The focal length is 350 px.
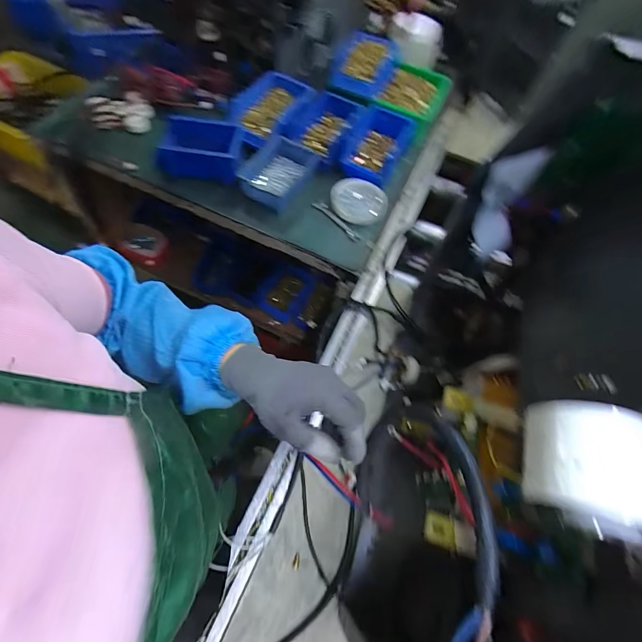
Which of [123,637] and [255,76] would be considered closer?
[123,637]

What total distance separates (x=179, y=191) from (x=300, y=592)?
700 mm

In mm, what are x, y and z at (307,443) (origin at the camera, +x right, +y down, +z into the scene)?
(-13, 111, 314)

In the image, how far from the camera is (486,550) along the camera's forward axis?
7.83 inches

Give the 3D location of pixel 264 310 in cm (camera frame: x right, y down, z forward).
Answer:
(-16.9, -3.2, 102.3)

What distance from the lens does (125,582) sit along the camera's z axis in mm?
189

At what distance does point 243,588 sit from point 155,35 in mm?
1617

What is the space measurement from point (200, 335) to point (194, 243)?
0.838 m

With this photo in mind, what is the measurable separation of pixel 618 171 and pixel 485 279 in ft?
0.613

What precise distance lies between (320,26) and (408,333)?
2.517ft

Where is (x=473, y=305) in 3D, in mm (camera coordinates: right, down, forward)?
(233, -24, 526)

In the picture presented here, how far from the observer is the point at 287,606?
425 millimetres

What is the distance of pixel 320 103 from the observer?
76.6 cm

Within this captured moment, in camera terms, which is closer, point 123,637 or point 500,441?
point 123,637

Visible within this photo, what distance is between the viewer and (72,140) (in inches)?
27.57

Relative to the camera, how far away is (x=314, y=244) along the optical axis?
2.182 feet

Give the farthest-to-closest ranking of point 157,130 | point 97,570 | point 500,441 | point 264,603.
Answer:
point 157,130 > point 264,603 > point 500,441 > point 97,570

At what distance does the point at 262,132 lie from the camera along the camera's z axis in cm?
72.4

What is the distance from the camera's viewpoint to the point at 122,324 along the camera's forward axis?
0.330 metres

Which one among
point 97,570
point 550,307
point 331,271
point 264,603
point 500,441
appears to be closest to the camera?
point 97,570

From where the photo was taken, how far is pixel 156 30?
118.9 cm

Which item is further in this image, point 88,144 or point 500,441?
point 88,144

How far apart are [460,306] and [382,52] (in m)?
0.656
